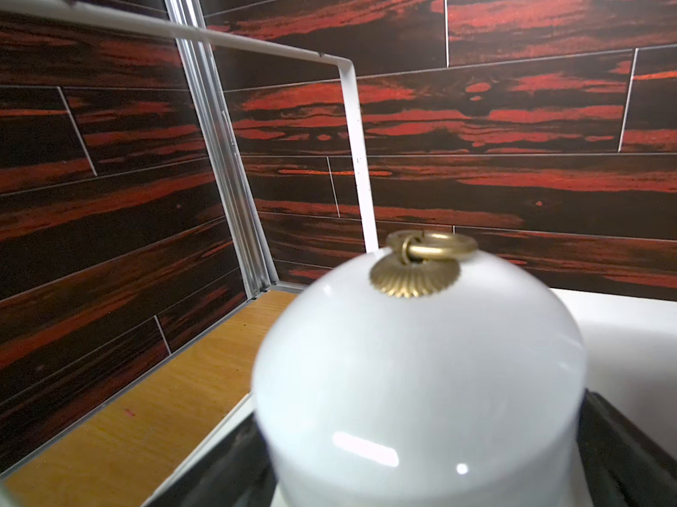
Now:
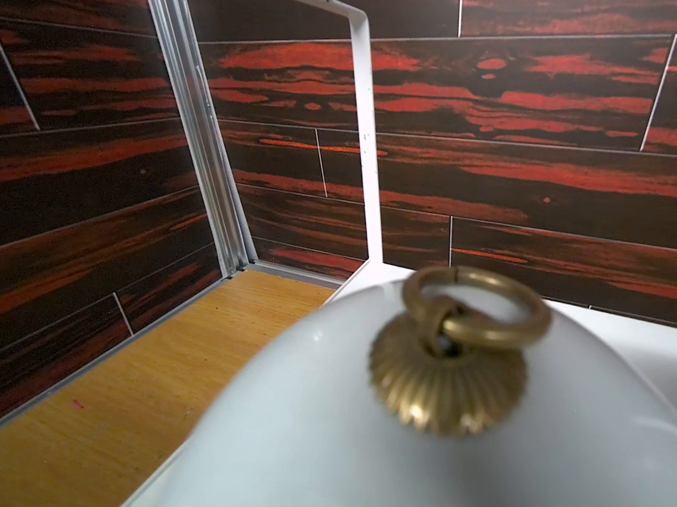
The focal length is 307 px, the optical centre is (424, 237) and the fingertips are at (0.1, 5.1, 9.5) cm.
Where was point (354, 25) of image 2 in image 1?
[343, 71]
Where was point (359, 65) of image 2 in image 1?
[349, 101]
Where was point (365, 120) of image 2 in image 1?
[356, 146]
